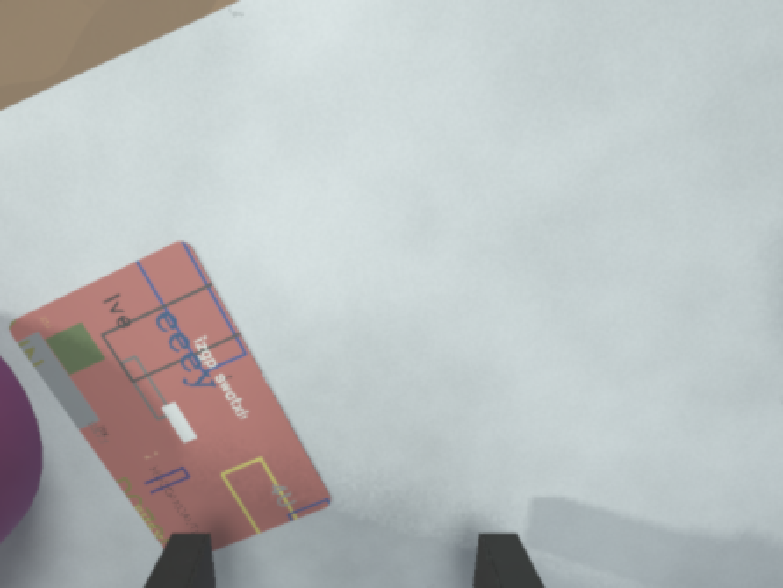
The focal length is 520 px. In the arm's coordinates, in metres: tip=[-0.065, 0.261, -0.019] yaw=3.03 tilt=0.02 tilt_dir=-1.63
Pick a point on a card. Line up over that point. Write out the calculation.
Card: at (172, 401)
Spot straight below the gripper: (344, 500)
Error right in the image ~ -0.047 m
Error up in the image ~ 0.033 m
Image right, in the arm's axes = (cos(yaw), sin(yaw)) = (cos(3.03), sin(3.03)) = (-0.994, 0.111)
Image up, in the arm's axes = (-sin(yaw), cos(yaw)) = (-0.111, -0.994)
Move = error right * image right + error up * image up = -0.047 * (-0.994, 0.111) + 0.033 * (-0.111, -0.994) = (0.043, -0.038) m
New position = tip + move = (-0.065, 0.261) + (0.043, -0.038) = (-0.022, 0.223) m
Length of the move = sqrt(0.043**2 + (-0.038)**2) = 0.057 m
Lined up to begin with (within 0.02 m)? 0.057 >= 0.02, so no
